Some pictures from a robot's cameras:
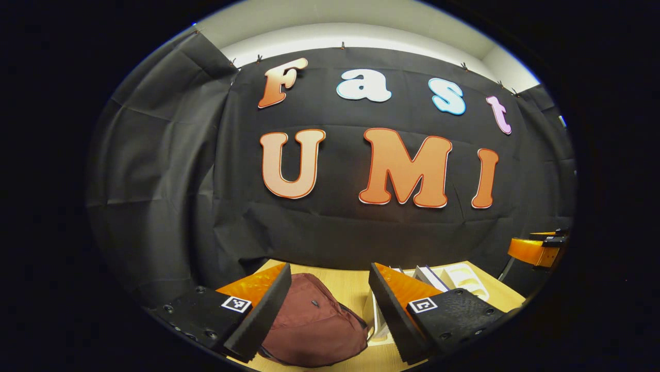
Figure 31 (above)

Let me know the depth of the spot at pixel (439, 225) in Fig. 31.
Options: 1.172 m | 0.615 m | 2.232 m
0.615 m
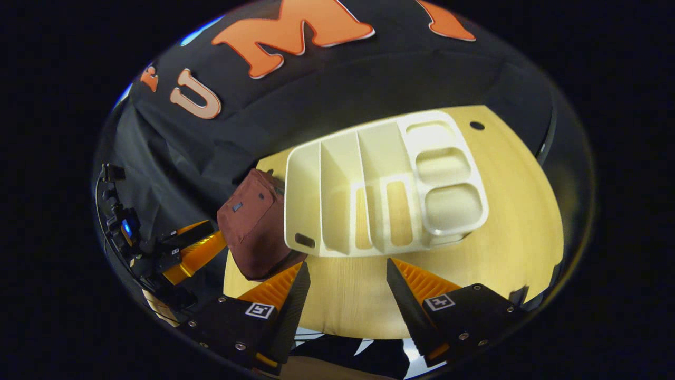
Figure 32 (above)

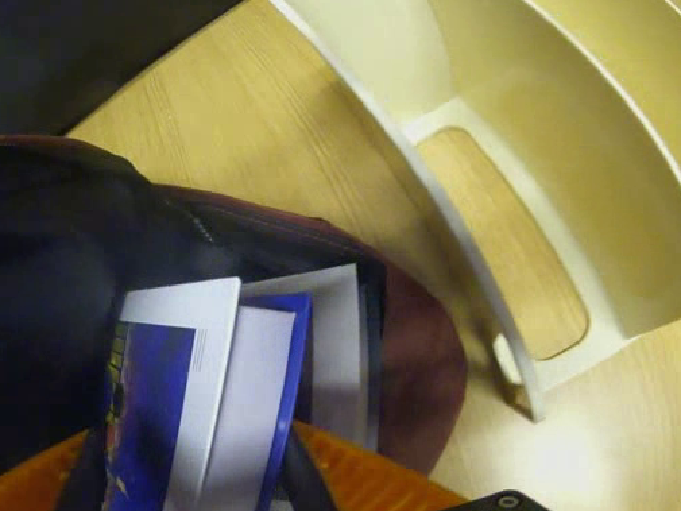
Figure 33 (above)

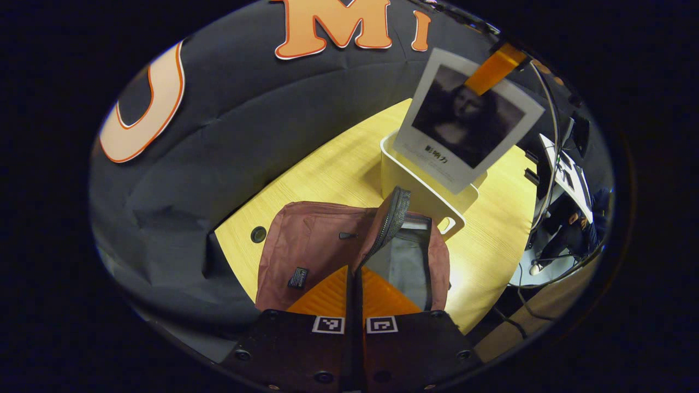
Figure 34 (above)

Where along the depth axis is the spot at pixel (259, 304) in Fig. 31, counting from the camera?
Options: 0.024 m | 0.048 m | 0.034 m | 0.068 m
0.068 m
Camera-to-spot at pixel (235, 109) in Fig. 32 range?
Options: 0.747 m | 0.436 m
0.436 m
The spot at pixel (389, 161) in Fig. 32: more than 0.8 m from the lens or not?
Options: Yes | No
No
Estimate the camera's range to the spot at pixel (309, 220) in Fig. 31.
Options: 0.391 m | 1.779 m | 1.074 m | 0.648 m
0.648 m
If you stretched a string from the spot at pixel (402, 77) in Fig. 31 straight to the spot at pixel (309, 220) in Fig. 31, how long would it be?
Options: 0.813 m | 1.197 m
0.813 m
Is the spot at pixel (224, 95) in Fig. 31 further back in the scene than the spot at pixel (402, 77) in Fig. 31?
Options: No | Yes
Yes
